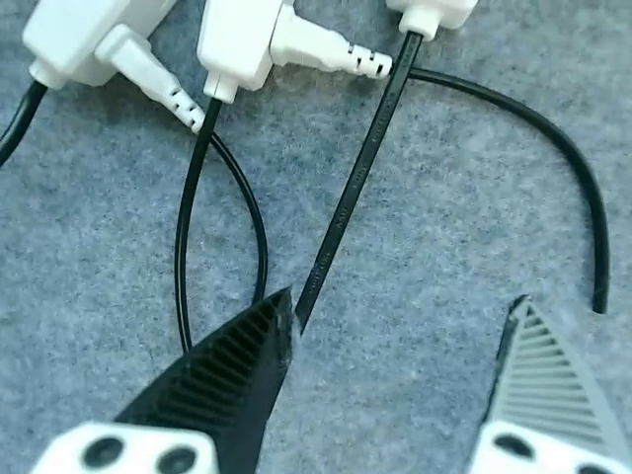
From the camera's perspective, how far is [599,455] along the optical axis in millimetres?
72

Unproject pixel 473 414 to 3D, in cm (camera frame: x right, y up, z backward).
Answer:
(6.0, -6.7, -17.0)

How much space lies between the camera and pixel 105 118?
0.164 m

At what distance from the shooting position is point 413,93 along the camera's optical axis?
0.156 meters

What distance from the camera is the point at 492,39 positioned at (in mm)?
152

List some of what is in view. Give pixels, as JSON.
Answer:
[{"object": "black cord", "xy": [347, 197]}]

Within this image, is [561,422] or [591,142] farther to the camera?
[591,142]

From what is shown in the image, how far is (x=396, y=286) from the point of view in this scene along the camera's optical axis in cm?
16.6

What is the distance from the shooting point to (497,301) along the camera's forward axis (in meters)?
0.164

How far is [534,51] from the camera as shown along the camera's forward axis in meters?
0.152

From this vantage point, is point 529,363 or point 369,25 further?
point 369,25

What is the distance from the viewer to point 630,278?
15.9 centimetres

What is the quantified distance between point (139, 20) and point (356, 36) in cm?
7.2

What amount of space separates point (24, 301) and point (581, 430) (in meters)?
0.187

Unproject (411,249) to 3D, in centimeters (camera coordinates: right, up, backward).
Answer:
(3.5, -0.4, -16.3)

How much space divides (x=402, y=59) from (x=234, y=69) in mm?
52

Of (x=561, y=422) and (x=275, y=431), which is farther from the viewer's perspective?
(x=275, y=431)

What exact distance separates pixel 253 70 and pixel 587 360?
156 millimetres
